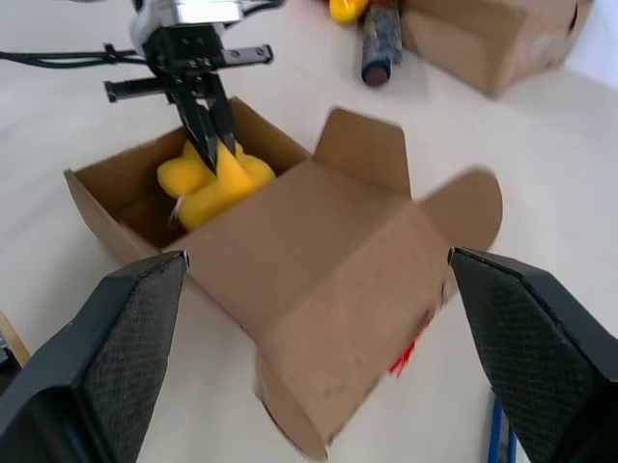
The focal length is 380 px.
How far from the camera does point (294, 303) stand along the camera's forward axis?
191 millimetres

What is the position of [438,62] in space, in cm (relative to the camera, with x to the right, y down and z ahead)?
(20.0, -24.9, 55.4)

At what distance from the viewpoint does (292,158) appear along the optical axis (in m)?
0.308

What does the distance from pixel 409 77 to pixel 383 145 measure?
1.066 ft

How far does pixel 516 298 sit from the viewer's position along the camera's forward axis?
2.85 inches

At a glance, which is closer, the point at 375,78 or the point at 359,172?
the point at 359,172

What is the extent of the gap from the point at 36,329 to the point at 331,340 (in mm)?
188

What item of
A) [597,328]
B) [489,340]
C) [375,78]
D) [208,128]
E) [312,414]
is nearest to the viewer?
[597,328]

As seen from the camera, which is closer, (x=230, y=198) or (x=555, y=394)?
(x=555, y=394)

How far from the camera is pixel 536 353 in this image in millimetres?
66

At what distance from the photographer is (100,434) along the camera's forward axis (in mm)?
58

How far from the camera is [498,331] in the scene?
3.07 inches

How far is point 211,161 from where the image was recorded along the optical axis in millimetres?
264

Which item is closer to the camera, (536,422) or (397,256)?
(536,422)

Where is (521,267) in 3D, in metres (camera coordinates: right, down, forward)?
(0.045, 0.007, 0.077)

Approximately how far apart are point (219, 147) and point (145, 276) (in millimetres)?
203

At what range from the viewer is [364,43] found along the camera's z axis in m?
0.528

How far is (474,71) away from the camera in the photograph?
0.539 metres

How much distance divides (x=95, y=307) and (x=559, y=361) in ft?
0.259

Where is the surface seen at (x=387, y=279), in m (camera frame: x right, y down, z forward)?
(0.049, 0.027, 0.219)

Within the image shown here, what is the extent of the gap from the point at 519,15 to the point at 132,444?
0.597 metres

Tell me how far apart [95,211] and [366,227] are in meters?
0.163

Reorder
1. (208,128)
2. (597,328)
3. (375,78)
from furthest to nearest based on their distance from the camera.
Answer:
(375,78)
(208,128)
(597,328)
